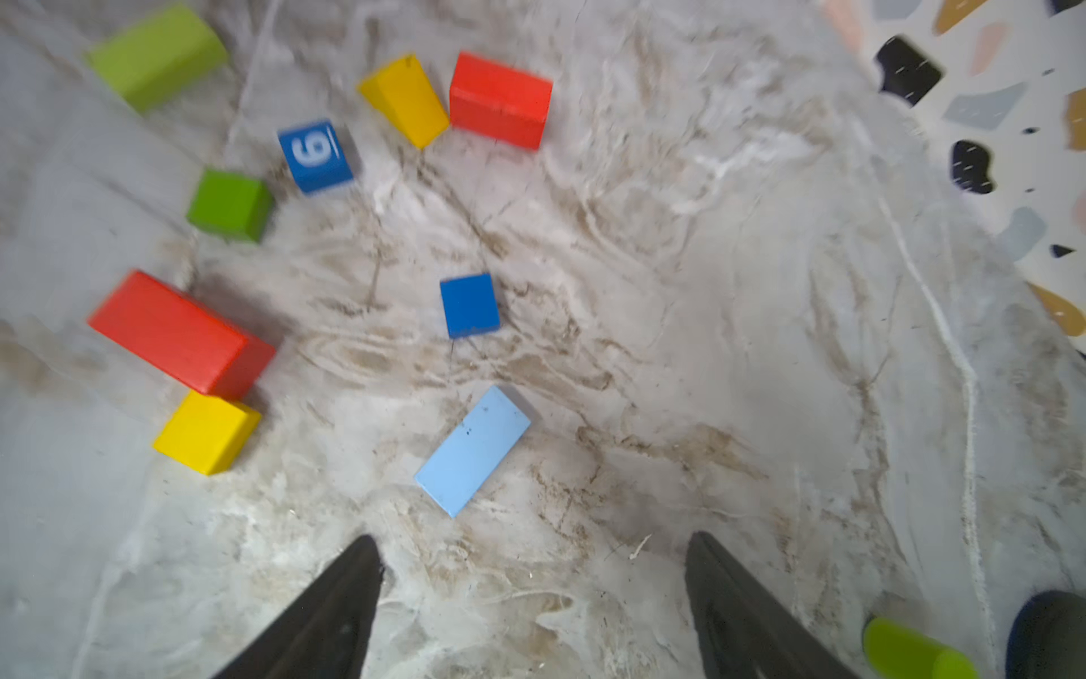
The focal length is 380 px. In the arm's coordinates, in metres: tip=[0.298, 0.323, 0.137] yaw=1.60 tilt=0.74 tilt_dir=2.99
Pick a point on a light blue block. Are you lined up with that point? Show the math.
Light blue block: at (461, 463)
Spot straight below the gripper: (495, 492)
Gap right in the picture ≈ -0.019 m
Gap up in the picture ≈ 0.016 m
Picture right, in the arm's axes = (cos(yaw), sin(yaw)) = (cos(1.60), sin(1.60)) = (-0.029, 1.000)
Picture up, in the arm's axes = (-sin(yaw), cos(yaw)) = (-1.000, -0.029)
Move = gap right * picture right + gap up * picture up = -0.019 * (-0.029, 1.000) + 0.016 * (-1.000, -0.029) = (-0.015, -0.019) m
Target = tip + move = (0.298, 0.323) + (-0.015, -0.019) = (0.283, 0.304) m
Length of the move = sqrt((-0.015)^2 + (-0.019)^2) = 0.024 m
Lined up (within 0.02 m)? 0.024 >= 0.02, so no
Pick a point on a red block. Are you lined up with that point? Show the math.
Red block: at (209, 355)
Spot straight below the gripper: (495, 492)
Gap right in the picture ≈ -0.135 m
Gap up in the picture ≈ 0.062 m
Picture right, in the arm's axes = (cos(yaw), sin(yaw)) = (cos(1.60), sin(1.60)) = (-0.029, 1.000)
Picture up, in the arm's axes = (-sin(yaw), cos(yaw)) = (-1.000, -0.029)
Move = gap right * picture right + gap up * picture up = -0.135 * (-0.029, 1.000) + 0.062 * (-1.000, -0.029) = (-0.058, -0.137) m
Target = tip + move = (0.298, 0.323) + (-0.058, -0.137) = (0.240, 0.186) m
Length of the move = sqrt((-0.058)^2 + (-0.137)^2) = 0.149 m
Lined up (within 0.02 m)? 0.149 >= 0.02, so no
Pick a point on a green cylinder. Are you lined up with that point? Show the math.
Green cylinder: at (903, 654)
Spot straight below the gripper: (495, 492)
Gap right in the picture ≈ 0.228 m
Gap up in the picture ≈ -0.083 m
Picture right, in the arm's axes = (cos(yaw), sin(yaw)) = (cos(1.60), sin(1.60)) = (-0.029, 1.000)
Picture up, in the arm's axes = (-sin(yaw), cos(yaw)) = (-1.000, -0.029)
Move = gap right * picture right + gap up * picture up = 0.228 * (-0.029, 1.000) + (-0.083) * (-1.000, -0.029) = (0.076, 0.230) m
Target = tip + move = (0.298, 0.323) + (0.076, 0.230) = (0.374, 0.553) m
Length of the move = sqrt(0.076^2 + 0.230^2) = 0.242 m
Lined up (within 0.02 m)? 0.242 >= 0.02, so no
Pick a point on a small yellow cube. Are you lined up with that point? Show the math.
Small yellow cube: at (209, 428)
Spot straight below the gripper: (495, 492)
Gap right in the picture ≈ -0.137 m
Gap up in the picture ≈ 0.031 m
Picture right, in the arm's axes = (cos(yaw), sin(yaw)) = (cos(1.60), sin(1.60)) = (-0.029, 1.000)
Picture up, in the arm's axes = (-sin(yaw), cos(yaw)) = (-1.000, -0.029)
Move = gap right * picture right + gap up * picture up = -0.137 * (-0.029, 1.000) + 0.031 * (-1.000, -0.029) = (-0.027, -0.138) m
Target = tip + move = (0.298, 0.323) + (-0.027, -0.138) = (0.271, 0.185) m
Length of the move = sqrt((-0.027)^2 + (-0.138)^2) = 0.141 m
Lined up (within 0.02 m)? 0.141 >= 0.02, so no
